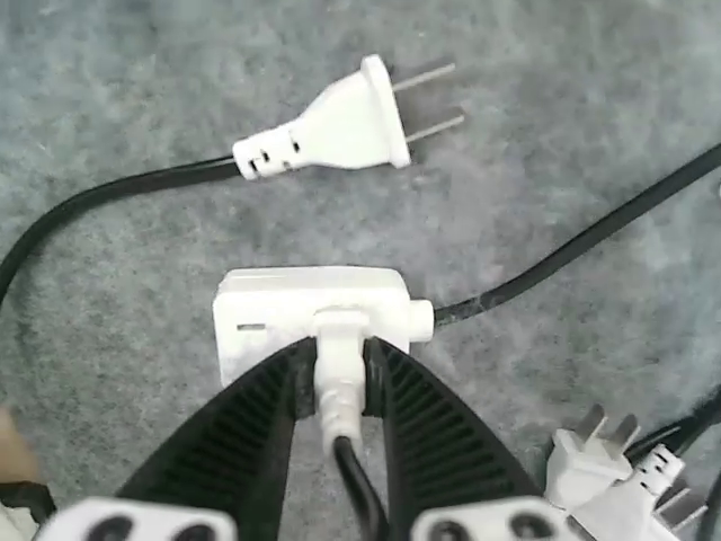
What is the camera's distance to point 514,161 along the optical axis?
0.128 metres

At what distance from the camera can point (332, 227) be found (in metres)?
0.133

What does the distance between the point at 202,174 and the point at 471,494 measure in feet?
0.305

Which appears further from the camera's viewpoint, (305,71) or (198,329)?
(198,329)

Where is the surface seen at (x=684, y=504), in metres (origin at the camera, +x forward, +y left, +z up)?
(0.181, -0.112, -0.083)

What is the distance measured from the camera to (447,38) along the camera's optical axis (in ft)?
0.380

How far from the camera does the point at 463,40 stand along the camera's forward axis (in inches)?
4.57

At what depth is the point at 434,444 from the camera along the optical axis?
95mm

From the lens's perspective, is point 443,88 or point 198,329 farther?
point 198,329

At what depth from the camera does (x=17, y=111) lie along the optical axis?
0.117m

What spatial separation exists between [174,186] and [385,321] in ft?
0.207

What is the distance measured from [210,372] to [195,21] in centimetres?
9.3

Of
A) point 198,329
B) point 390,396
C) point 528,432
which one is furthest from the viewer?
point 528,432

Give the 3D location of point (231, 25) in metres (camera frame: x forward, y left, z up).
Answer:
(0.112, 0.031, 0.054)

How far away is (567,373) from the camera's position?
0.514 feet

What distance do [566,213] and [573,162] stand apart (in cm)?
1.3

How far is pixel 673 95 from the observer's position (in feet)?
0.406

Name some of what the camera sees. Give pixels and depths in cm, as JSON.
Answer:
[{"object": "loose plug", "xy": [328, 134], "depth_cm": 11.6}, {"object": "edge plug", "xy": [659, 500], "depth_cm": 17.9}, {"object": "white two-prong plug", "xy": [339, 384], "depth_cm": 11.5}, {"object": "white outlet socket", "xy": [306, 308], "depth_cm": 13.0}]
